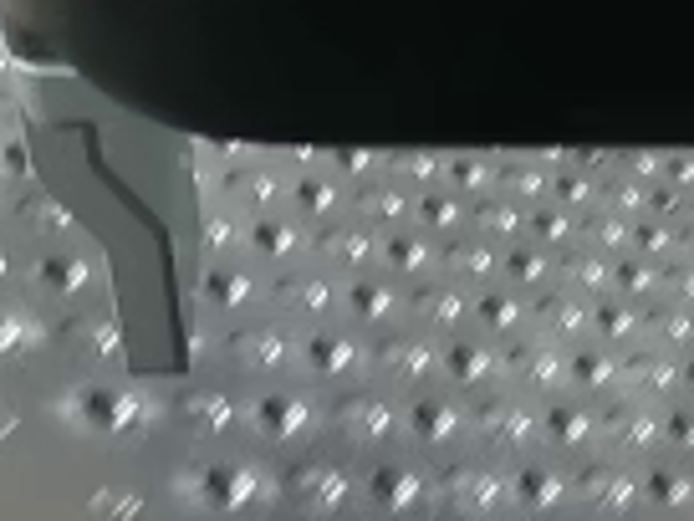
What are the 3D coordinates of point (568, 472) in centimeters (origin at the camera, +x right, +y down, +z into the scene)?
(3.6, 3.5, 25.4)

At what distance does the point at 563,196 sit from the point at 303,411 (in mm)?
113

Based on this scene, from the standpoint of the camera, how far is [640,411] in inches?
10.94

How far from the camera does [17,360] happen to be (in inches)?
8.59

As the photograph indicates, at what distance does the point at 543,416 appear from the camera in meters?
0.263

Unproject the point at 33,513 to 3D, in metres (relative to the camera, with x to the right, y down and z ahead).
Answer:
(-0.040, 0.032, 0.197)

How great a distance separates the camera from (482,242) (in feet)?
0.985

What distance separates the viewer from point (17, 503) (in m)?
0.197

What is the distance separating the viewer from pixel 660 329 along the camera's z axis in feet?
0.999

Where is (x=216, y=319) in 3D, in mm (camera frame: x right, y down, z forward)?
(-21, 9, 245)

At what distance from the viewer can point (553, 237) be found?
31.4 cm

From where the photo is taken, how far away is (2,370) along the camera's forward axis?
21.5 cm

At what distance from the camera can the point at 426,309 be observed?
0.897 feet

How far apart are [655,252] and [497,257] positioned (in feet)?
0.155
